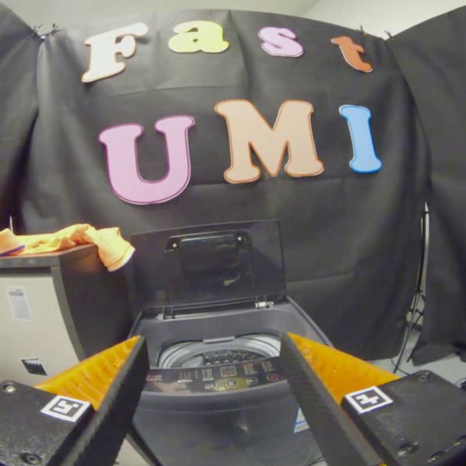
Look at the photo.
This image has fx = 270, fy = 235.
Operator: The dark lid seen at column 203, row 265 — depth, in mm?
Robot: 599 millimetres
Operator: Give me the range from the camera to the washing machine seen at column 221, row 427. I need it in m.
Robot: 0.332 metres
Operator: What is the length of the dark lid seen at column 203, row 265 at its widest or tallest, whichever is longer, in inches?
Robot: 13.7 inches
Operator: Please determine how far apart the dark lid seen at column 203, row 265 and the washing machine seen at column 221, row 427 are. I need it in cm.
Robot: 39.4 centimetres
